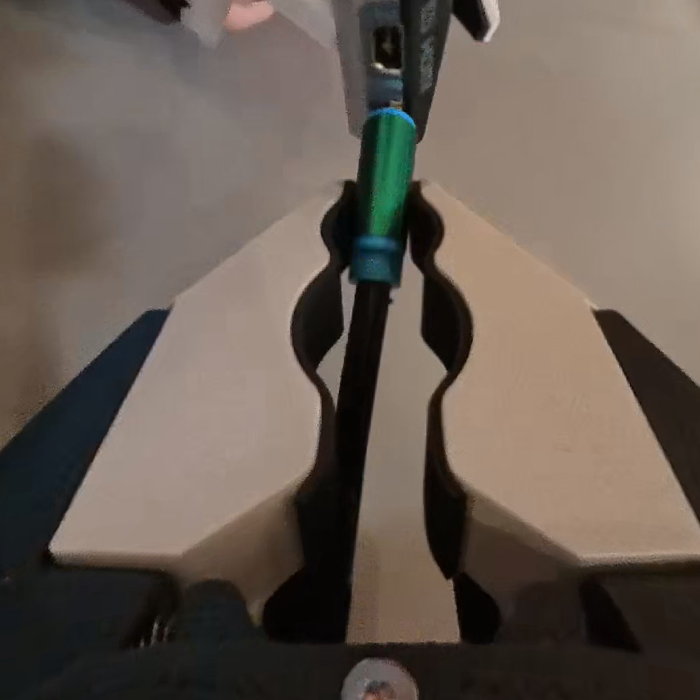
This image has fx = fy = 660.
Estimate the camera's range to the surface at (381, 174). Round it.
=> 12 centimeters
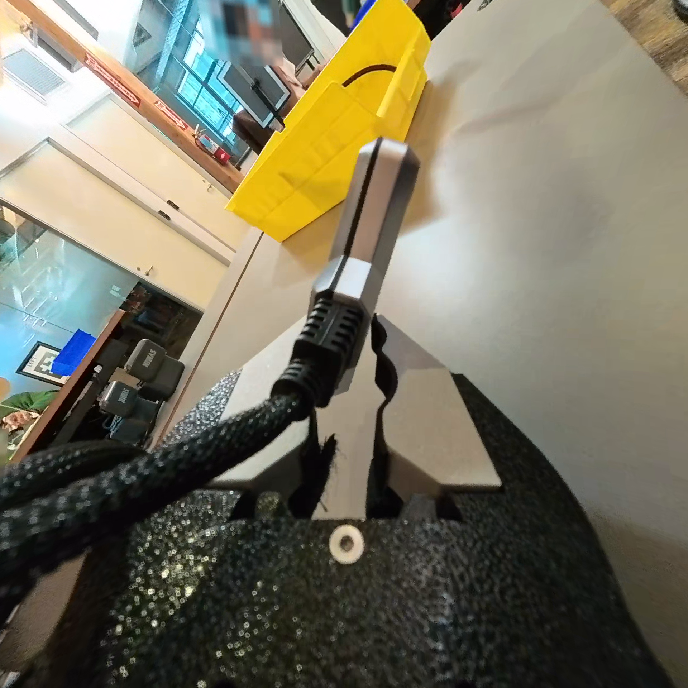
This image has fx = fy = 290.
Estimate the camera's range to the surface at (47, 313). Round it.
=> 298 centimeters
